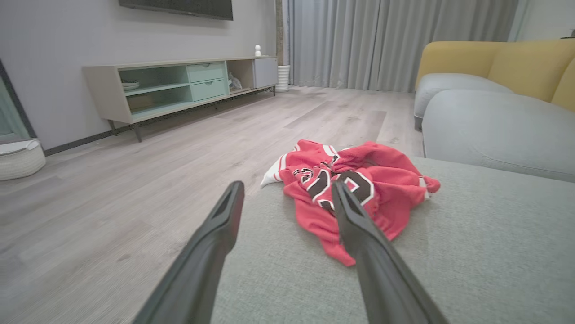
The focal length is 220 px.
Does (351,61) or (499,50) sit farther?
(351,61)

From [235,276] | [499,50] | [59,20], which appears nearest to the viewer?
[235,276]

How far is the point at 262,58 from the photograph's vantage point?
2571 mm

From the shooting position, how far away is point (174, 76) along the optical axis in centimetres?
182.8

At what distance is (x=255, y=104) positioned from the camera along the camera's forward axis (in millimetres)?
2617

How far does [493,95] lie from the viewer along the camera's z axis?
1.086m

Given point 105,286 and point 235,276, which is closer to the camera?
point 235,276

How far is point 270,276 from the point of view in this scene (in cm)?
21.8

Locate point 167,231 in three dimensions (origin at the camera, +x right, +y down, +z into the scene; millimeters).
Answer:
(-437, 217, 791)

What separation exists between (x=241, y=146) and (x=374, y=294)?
1462 millimetres

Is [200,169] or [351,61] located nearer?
[200,169]

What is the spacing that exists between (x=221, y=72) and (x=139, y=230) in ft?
5.652

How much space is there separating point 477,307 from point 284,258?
17.4 centimetres

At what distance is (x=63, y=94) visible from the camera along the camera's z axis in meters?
1.374

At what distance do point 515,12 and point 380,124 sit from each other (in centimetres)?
250.8

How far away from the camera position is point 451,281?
0.635 ft

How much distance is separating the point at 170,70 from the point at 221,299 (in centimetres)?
210.0

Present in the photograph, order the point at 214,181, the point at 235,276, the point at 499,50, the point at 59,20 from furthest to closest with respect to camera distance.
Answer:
the point at 499,50, the point at 59,20, the point at 214,181, the point at 235,276

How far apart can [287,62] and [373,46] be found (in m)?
1.371

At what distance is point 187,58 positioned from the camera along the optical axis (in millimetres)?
2119

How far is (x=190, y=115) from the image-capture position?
7.183ft

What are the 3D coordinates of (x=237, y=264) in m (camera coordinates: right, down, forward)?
(-0.053, 0.101, 0.235)

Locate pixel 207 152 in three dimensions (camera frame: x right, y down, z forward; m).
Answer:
(-0.509, -0.120, 1.397)
